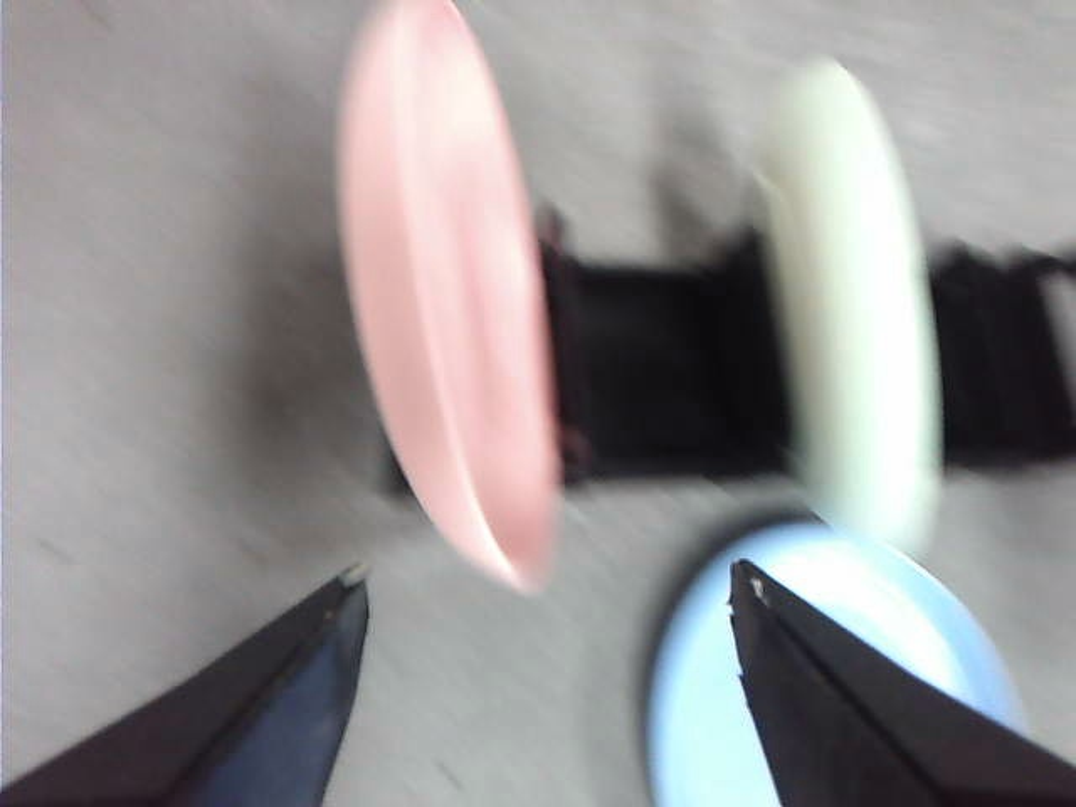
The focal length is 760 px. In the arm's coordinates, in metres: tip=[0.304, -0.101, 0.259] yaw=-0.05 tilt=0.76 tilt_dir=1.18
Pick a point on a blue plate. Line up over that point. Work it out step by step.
Blue plate: at (715, 706)
Where the gripper would land: (393, 650)
Offset right in the image ≈ 0.152 m
Offset up in the image ≈ -0.024 m
Image right, in the arm's axes = (cos(yaw), sin(yaw)) = (cos(-0.05), sin(-0.05)) = (0.999, -0.050)
Image up, in the arm's axes = (-sin(yaw), cos(yaw)) = (0.050, 0.999)
Move = offset right × image right + offset up × image up = 0.152 × (0.999, -0.050) + (-0.024) × (0.050, 0.999) = (0.151, -0.032) m
Target = tip + move = (0.304, -0.101) + (0.151, -0.032) = (0.455, -0.133) m
Distance to move = √(0.151² + (-0.032)²) = 0.154 m
Lined up before the move (within 0.02 m)? 0.154 ≥ 0.02, so no
